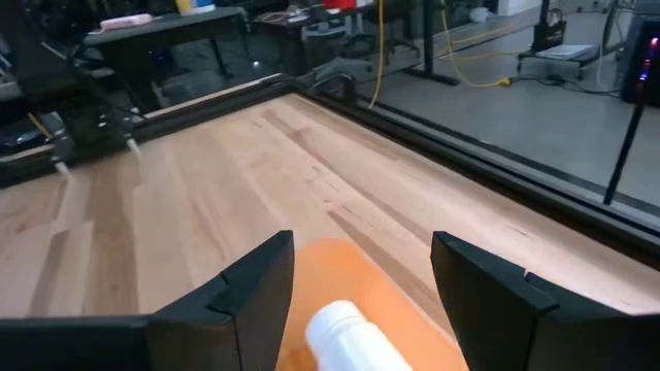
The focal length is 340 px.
Subtracting the depth of the bottle at (345, 335) from that of point (223, 238) gives 14.8cm.
From where the picture was taken, point (303, 249) is about 28.4cm away.
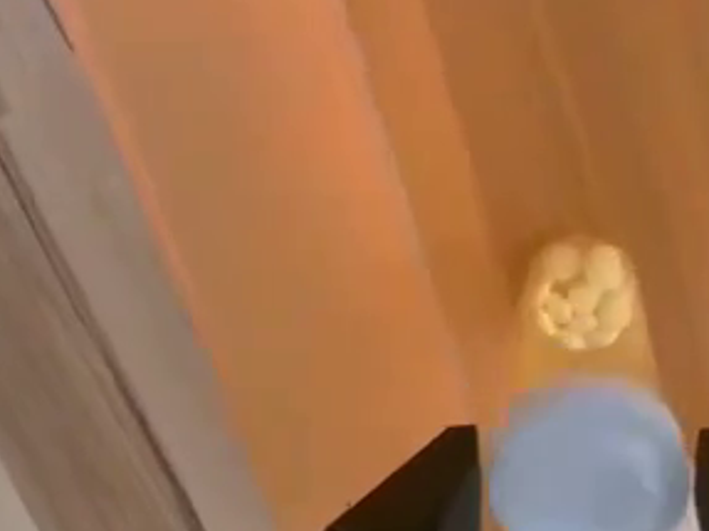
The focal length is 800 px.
Subtracting the depth of point (702, 514) from that of point (258, 305) gives 5.6cm.
From where the picture was taken, point (492, 472) is about 9.4cm away.
